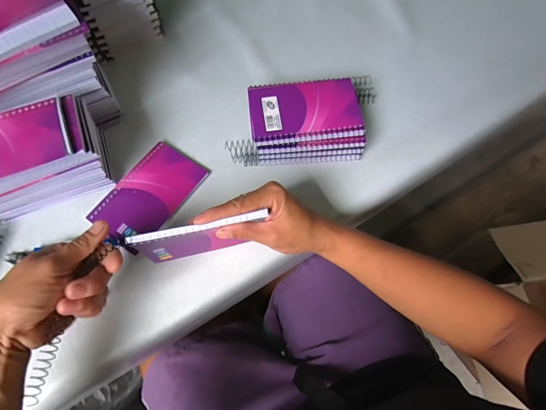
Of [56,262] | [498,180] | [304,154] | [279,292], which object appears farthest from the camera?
[498,180]

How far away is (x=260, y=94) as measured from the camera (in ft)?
1.305

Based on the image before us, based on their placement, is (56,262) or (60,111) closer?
(56,262)

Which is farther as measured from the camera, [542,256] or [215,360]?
[542,256]

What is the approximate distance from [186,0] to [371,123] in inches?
14.03

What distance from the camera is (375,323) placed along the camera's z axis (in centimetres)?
42.8

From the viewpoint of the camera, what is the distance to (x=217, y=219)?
280 millimetres

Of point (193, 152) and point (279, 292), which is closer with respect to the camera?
point (193, 152)

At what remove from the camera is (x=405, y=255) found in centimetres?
32.1

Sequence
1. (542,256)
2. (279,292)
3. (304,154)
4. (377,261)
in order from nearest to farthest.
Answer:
(377,261)
(304,154)
(279,292)
(542,256)

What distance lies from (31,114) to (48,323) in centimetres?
20.8

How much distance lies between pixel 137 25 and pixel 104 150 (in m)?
0.193

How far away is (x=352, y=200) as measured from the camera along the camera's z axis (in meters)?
0.385

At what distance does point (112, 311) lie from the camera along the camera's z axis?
33.3 centimetres

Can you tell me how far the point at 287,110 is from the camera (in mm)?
386

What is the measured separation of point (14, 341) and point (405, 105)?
0.483 meters

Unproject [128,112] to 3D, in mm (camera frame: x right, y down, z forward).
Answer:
(-198, -125, 433)

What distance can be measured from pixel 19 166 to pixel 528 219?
4.278 feet

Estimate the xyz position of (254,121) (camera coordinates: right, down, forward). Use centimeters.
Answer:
(-2.2, -10.1, 38.4)

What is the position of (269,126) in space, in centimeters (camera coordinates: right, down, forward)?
(-0.5, -9.3, 37.8)

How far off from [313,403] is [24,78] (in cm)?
47.0

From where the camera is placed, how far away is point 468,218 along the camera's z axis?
1.060m

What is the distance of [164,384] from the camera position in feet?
1.478
